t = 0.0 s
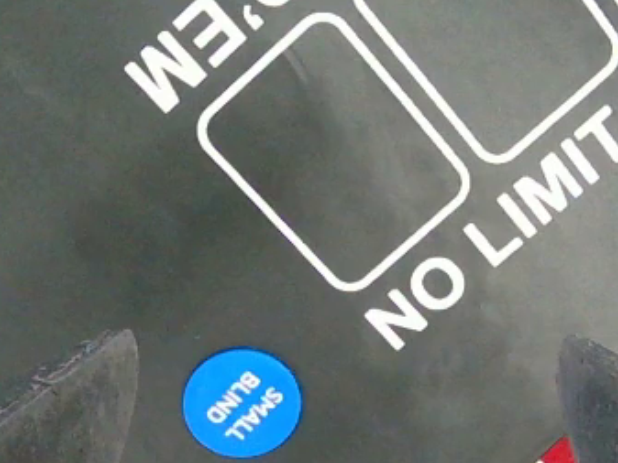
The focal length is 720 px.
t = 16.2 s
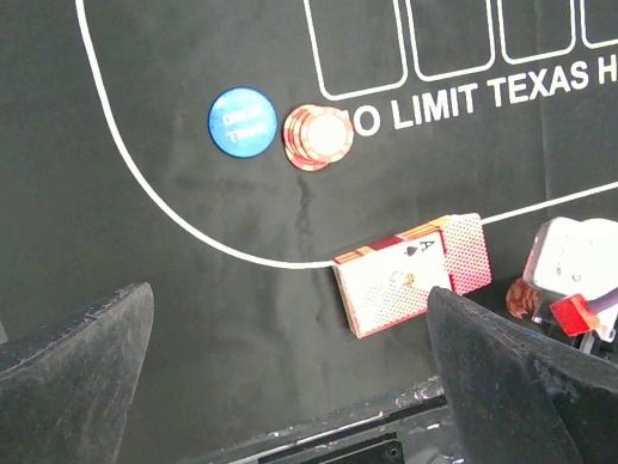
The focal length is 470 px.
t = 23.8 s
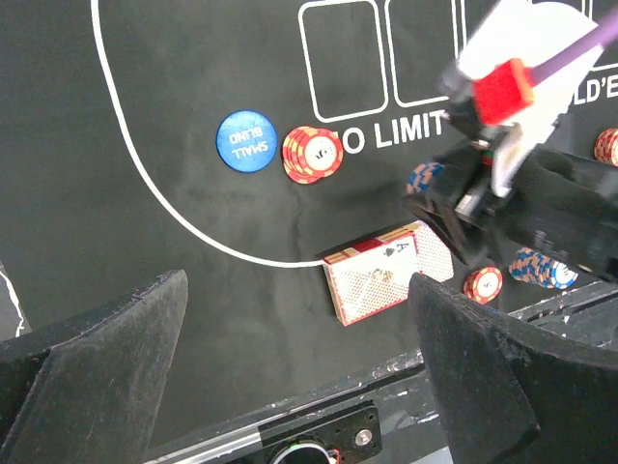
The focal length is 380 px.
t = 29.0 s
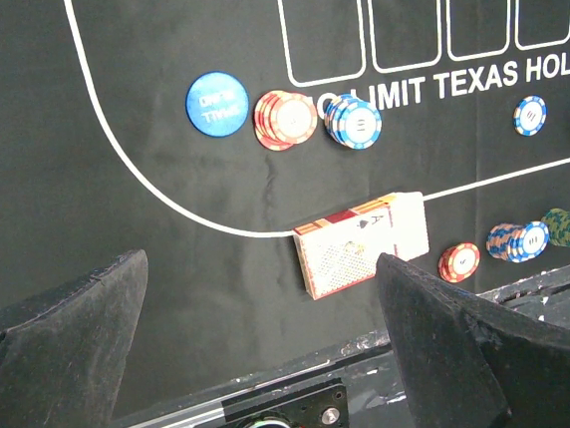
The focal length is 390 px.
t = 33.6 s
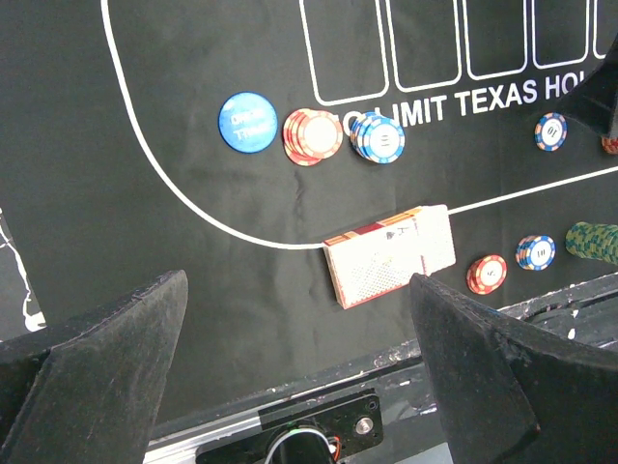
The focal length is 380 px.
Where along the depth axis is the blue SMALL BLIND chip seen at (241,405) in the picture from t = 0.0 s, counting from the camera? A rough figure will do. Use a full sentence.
Measured from the camera, the blue SMALL BLIND chip seen at (241,405) in the picture from t = 0.0 s is 30 centimetres away.
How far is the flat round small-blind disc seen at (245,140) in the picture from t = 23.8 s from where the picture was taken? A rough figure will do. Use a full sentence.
The distance from the camera to the flat round small-blind disc seen at (245,140) in the picture from t = 23.8 s is 31 centimetres.
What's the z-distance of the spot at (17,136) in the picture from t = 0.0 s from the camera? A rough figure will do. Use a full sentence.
As far as I can tell, the spot at (17,136) in the picture from t = 0.0 s is 28 centimetres from the camera.
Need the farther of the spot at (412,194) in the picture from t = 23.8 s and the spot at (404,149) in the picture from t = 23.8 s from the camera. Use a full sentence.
Of the spot at (412,194) in the picture from t = 23.8 s and the spot at (404,149) in the picture from t = 23.8 s, the one farther from the camera is the spot at (404,149) in the picture from t = 23.8 s.
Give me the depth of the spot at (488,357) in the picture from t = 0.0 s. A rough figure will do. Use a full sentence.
The spot at (488,357) in the picture from t = 0.0 s lies at roughly 31 centimetres from the camera.
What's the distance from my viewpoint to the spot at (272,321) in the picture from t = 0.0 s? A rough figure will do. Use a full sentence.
The camera depth at the spot at (272,321) in the picture from t = 0.0 s is 30 centimetres.
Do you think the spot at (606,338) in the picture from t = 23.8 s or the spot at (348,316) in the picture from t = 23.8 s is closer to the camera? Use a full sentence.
Weighing the spot at (606,338) in the picture from t = 23.8 s against the spot at (348,316) in the picture from t = 23.8 s for camera distance, the nearer is the spot at (348,316) in the picture from t = 23.8 s.
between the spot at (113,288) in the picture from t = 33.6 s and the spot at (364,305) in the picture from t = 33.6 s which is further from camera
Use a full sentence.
When the spot at (113,288) in the picture from t = 33.6 s and the spot at (364,305) in the picture from t = 33.6 s are compared by camera distance, the farther is the spot at (364,305) in the picture from t = 33.6 s.
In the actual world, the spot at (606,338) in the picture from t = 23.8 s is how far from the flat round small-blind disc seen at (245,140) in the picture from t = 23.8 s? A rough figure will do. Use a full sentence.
The spot at (606,338) in the picture from t = 23.8 s and the flat round small-blind disc seen at (245,140) in the picture from t = 23.8 s sit about 56 centimetres from each other.
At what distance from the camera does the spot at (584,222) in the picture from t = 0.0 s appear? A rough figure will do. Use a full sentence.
The range from the camera to the spot at (584,222) in the picture from t = 0.0 s is 29 centimetres.
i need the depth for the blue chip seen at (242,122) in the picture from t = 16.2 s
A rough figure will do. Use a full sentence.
The distance from the camera to the blue chip seen at (242,122) in the picture from t = 16.2 s is 33 centimetres.
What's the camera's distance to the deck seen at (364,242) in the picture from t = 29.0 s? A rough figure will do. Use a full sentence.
The camera sees the deck seen at (364,242) in the picture from t = 29.0 s at a depth of 36 centimetres.
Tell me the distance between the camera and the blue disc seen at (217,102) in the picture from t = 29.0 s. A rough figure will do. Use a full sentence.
Seen from the camera, the blue disc seen at (217,102) in the picture from t = 29.0 s lies at a depth of 30 centimetres.
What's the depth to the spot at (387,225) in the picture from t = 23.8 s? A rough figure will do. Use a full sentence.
As far as I can tell, the spot at (387,225) in the picture from t = 23.8 s is 37 centimetres from the camera.
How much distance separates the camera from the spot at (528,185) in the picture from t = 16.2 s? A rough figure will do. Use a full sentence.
The spot at (528,185) in the picture from t = 16.2 s has a depth from the camera of 42 centimetres.
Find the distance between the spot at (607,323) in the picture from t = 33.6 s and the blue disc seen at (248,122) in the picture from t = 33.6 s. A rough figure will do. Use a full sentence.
Taking depth into account, the spot at (607,323) in the picture from t = 33.6 s and the blue disc seen at (248,122) in the picture from t = 33.6 s are 53 centimetres apart.
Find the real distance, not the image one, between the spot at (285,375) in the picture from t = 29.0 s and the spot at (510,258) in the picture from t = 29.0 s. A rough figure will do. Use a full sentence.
As the crow flies, the spot at (285,375) in the picture from t = 29.0 s to the spot at (510,258) in the picture from t = 29.0 s is 27 centimetres.
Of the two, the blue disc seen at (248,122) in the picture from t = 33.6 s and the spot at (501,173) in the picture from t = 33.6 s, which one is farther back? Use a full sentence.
Comparing the blue disc seen at (248,122) in the picture from t = 33.6 s with the spot at (501,173) in the picture from t = 33.6 s, the object at greater depth is the spot at (501,173) in the picture from t = 33.6 s.
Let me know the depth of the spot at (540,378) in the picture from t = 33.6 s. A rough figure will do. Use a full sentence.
Measured from the camera, the spot at (540,378) in the picture from t = 33.6 s is 7 centimetres away.
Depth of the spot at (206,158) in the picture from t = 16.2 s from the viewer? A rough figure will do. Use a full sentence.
The photo places the spot at (206,158) in the picture from t = 16.2 s at a depth of 34 centimetres.
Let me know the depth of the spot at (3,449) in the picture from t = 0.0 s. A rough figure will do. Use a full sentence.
Relative to the camera, the spot at (3,449) in the picture from t = 0.0 s sits at a depth of 10 centimetres.
